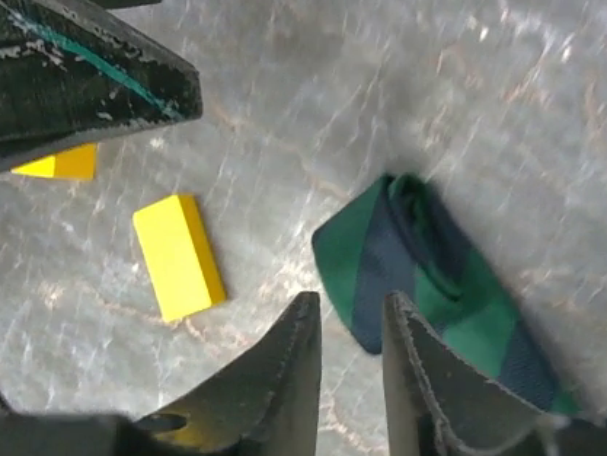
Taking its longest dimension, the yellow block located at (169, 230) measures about 5.0 centimeters.
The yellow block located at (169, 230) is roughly 2.9 centimeters across.
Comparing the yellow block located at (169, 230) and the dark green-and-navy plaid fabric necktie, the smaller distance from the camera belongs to the dark green-and-navy plaid fabric necktie.
